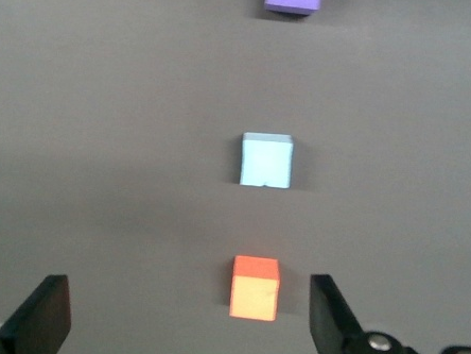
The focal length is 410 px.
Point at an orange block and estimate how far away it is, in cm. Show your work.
Location: (256, 281)
Endpoints: (251, 318), (258, 257)
Apparent size = √((258 − 251)² + (318 − 257)²) = 61 px
Real size ≈ 8.4 cm
Depth = focal length × real size ÷ apparent size = 410 × 8.4 ÷ 61 = 56.5 cm
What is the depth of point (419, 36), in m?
0.536
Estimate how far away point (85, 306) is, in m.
0.665
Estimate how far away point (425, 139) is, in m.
0.559
